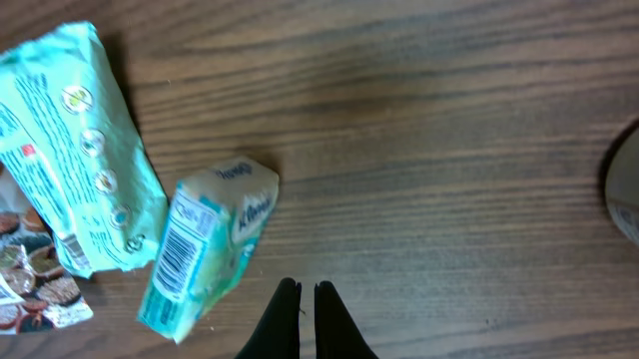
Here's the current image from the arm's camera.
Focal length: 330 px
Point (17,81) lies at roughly 139 millimeters from the camera.
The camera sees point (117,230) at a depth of 157 millimeters.
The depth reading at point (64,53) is 137 millimeters.
